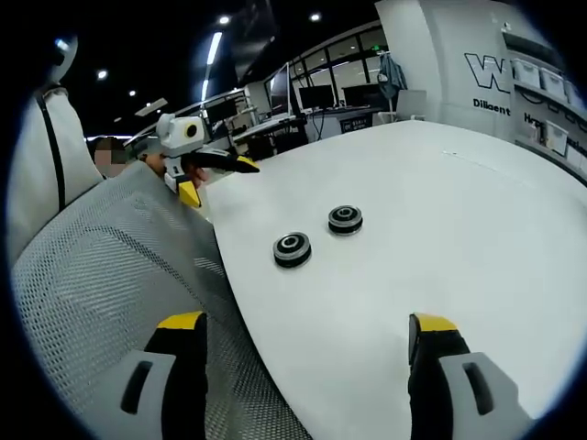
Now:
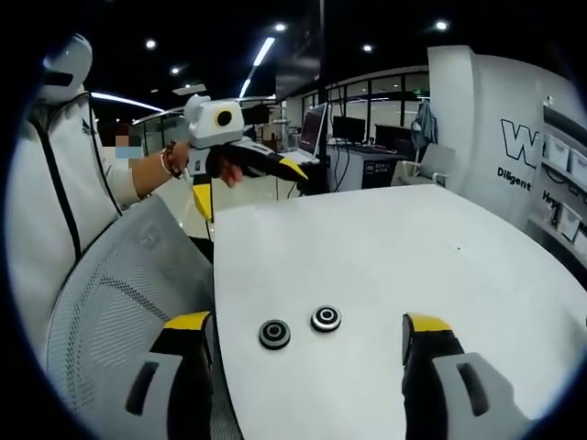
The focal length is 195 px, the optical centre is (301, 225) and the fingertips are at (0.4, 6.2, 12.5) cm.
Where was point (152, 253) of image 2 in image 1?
[143, 211]
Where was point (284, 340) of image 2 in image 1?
[303, 250]
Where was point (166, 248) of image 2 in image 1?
[158, 209]
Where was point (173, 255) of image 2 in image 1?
[167, 215]
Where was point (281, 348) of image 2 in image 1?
[302, 260]
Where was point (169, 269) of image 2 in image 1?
[164, 225]
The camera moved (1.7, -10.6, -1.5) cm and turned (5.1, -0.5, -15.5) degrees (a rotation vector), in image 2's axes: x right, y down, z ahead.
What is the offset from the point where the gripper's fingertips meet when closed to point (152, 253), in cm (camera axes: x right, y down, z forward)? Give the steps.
In image 1: (143, 211)
Lens distortion: too large to triangulate
Estimated depth ≈ 22.5 cm
Right of the camera ≈ -22.1 cm
Down from the camera ≈ 4.1 cm
From the fingertips = (right, down, depth) − fingertips = (-22.1, 4.1, 22.5) − (0.4, 6.2, 12.5) = (-22.5, -2.1, 10.0) cm
Would closing now pinch that exact spot? no
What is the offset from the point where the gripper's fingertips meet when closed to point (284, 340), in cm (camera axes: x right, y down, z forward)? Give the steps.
In image 1: (303, 250)
Lens distortion: too large to triangulate
Estimated depth ≈ 22.3 cm
Right of the camera ≈ -2.2 cm
Down from the camera ≈ 15.0 cm
From the fingertips = (right, down, depth) − fingertips = (-2.2, 15.0, 22.3) − (0.4, 6.2, 12.5) = (-2.6, 8.8, 9.8) cm
Would closing now pinch that exact spot? no
